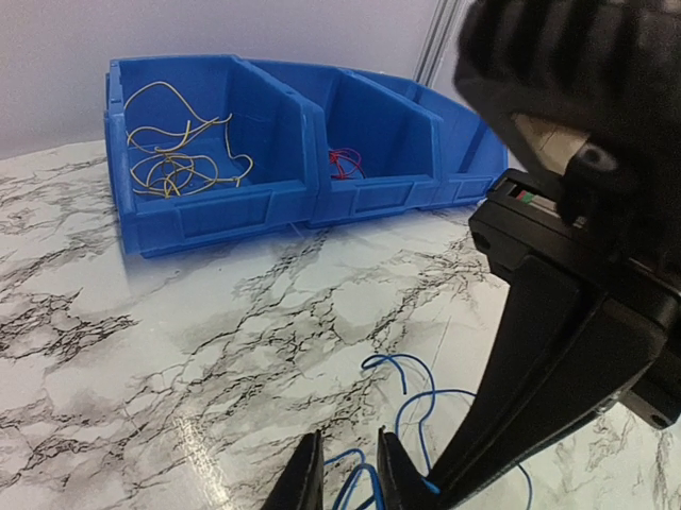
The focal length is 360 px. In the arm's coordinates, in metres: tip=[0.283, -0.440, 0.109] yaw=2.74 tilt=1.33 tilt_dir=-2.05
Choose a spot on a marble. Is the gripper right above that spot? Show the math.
Marble: pixel (164, 381)
Where the gripper would land: (350, 448)
Error right in the image ~ -0.084 m
Error up in the image ~ 0.061 m
Image right, in the arm's axes = (cos(yaw), sin(yaw)) = (cos(2.74), sin(2.74)) = (-0.920, 0.391)
Image up, in the arm's axes = (-sin(yaw), cos(yaw)) = (-0.391, -0.920)
Move = error right * image right + error up * image up = -0.084 * (-0.920, 0.391) + 0.061 * (-0.391, -0.920) = (0.053, -0.089) m
Goal = tip + move = (0.283, -0.440) + (0.053, -0.089) = (0.336, -0.529) m
Distance to move = sqrt(0.053**2 + (-0.089)**2) = 0.104 m
Lined up (within 0.02 m)? 0.104 >= 0.02, so no
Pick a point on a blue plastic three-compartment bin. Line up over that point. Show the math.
Blue plastic three-compartment bin: pixel (431, 156)
Where the gripper would land: (350, 448)
Error right in the image ~ 0.097 m
Error up in the image ~ 0.305 m
Image right, in the arm's axes = (cos(yaw), sin(yaw)) = (cos(2.74), sin(2.74)) = (-0.920, 0.391)
Image up, in the arm's axes = (-sin(yaw), cos(yaw)) = (-0.391, -0.920)
Move = error right * image right + error up * image up = 0.097 * (-0.920, 0.391) + 0.305 * (-0.391, -0.920) = (-0.208, -0.243) m
Goal = tip + move = (0.283, -0.440) + (-0.208, -0.243) = (0.075, -0.683) m
Distance to move = sqrt((-0.208)**2 + (-0.243)**2) = 0.320 m
Lined up already (within 0.02 m)? 0.320 >= 0.02, so no
